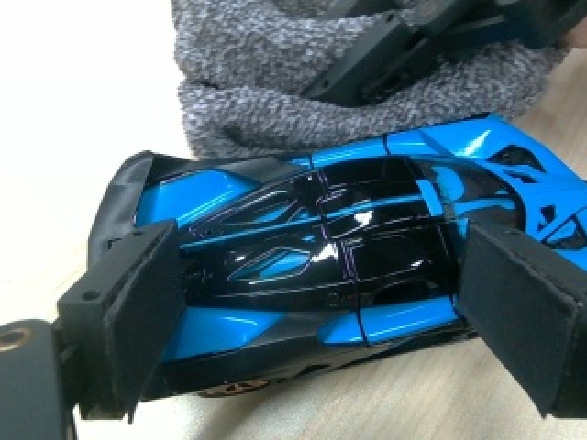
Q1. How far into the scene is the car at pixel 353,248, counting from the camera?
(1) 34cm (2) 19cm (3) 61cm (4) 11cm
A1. 4

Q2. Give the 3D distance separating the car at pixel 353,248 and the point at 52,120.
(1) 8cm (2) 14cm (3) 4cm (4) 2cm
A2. 2

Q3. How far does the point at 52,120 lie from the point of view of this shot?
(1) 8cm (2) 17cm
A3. 2

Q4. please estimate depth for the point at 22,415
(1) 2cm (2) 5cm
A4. 2

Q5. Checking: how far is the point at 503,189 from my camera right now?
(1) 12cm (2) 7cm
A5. 1

